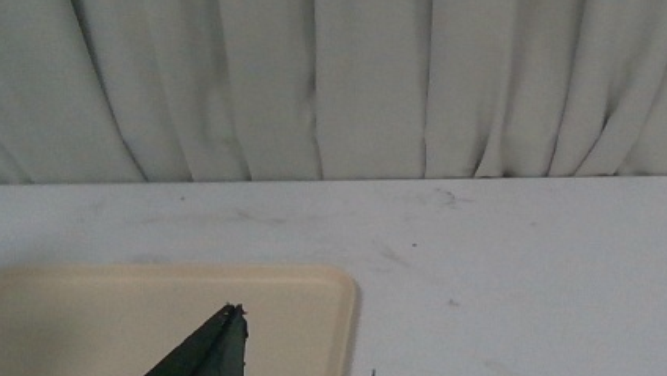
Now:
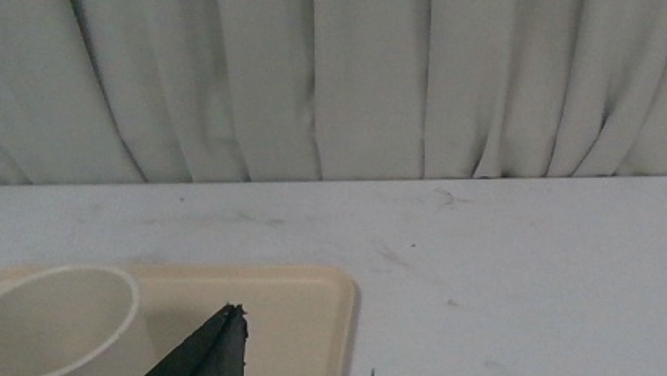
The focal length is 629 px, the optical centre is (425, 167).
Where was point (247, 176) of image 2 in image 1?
[248, 176]
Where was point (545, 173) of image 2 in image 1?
[546, 173]
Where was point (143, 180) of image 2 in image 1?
[144, 179]
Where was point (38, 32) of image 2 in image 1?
[39, 31]
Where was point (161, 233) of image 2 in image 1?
[161, 232]
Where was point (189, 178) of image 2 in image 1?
[190, 177]
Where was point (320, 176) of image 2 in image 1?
[321, 176]
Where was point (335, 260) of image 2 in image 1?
[336, 259]
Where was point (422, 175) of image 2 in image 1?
[423, 174]
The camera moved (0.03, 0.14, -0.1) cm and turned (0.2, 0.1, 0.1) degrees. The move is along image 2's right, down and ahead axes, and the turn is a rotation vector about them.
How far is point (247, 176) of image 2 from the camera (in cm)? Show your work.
In image 1: (248, 176)
Lens distortion: small
Corrected for the turn = (248, 176) rotated by (-0.2, -0.1, -0.1) degrees = (247, 179)
Parallax in y = 179 − 176 = 3 px, too small to triangulate
Estimated depth ≈ 62.6 cm
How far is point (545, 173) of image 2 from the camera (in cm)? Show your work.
In image 1: (546, 173)
Lens distortion: small
Corrected for the turn = (546, 173) rotated by (-0.2, -0.1, -0.1) degrees = (545, 175)
Parallax in y = 175 − 173 = 2 px, too small to triangulate
Estimated depth ≈ 63.6 cm
